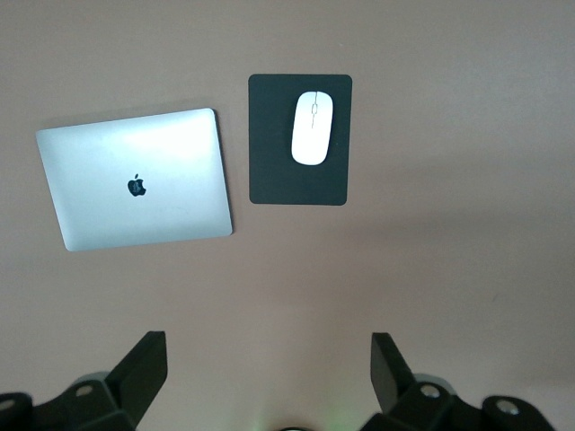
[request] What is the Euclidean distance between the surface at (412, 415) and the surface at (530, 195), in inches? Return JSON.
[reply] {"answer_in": 24.3}
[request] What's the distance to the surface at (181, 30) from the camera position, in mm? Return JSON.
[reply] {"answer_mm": 540}
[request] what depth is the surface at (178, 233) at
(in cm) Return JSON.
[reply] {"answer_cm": 60.5}
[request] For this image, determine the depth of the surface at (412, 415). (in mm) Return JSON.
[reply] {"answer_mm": 92}
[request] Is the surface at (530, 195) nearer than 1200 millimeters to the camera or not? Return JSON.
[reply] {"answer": true}
